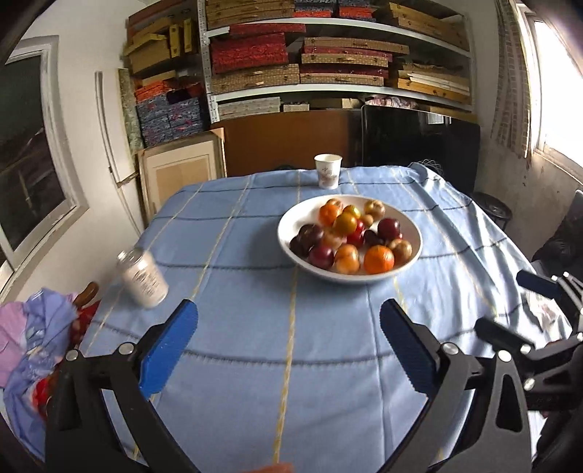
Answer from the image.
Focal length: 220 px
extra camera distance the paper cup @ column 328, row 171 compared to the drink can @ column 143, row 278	28.9 cm
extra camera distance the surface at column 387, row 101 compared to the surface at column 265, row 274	80.2 cm
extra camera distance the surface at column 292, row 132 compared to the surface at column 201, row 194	63.2 cm
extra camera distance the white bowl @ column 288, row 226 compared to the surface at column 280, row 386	20.8 cm
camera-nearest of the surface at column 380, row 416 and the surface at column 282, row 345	the surface at column 380, row 416
